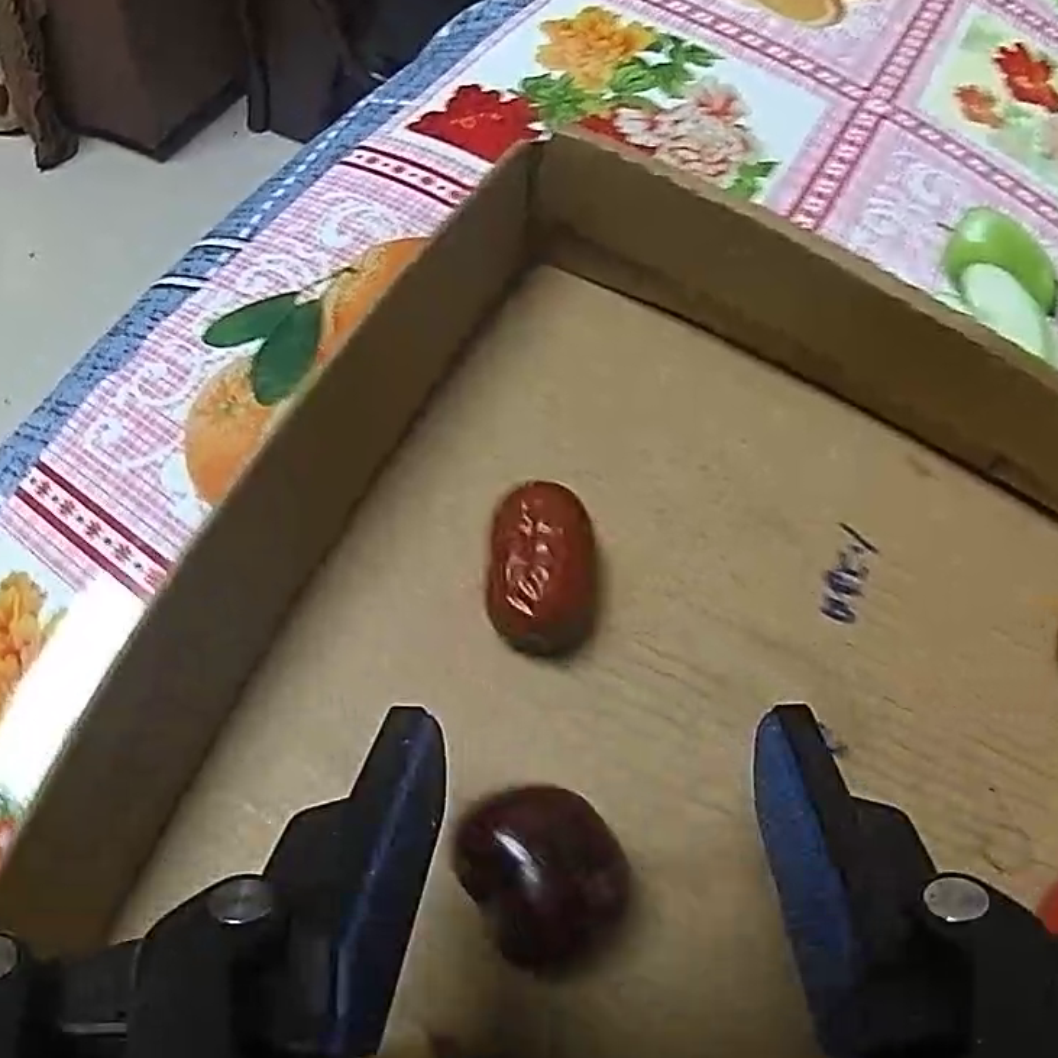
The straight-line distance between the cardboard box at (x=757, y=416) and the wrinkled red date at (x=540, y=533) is 7 cm.
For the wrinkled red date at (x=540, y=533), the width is 2 cm.
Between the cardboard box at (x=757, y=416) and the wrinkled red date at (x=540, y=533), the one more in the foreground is the wrinkled red date.
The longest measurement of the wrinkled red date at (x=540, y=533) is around 3 cm.
